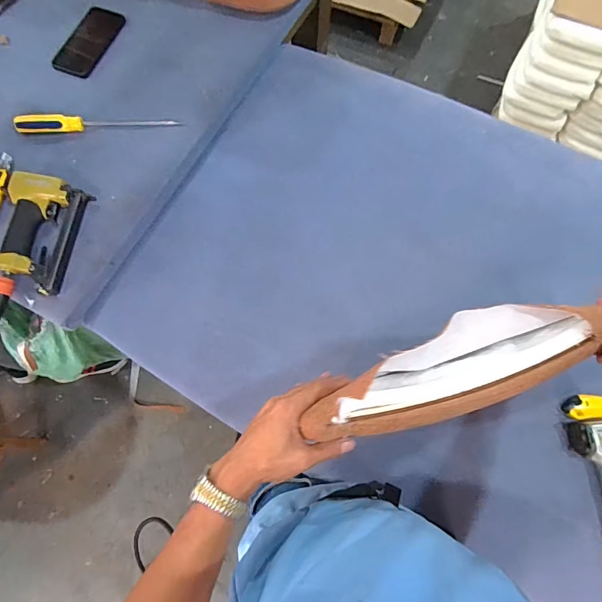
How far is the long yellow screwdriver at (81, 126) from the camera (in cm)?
70.9
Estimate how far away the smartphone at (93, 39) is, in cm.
78.4
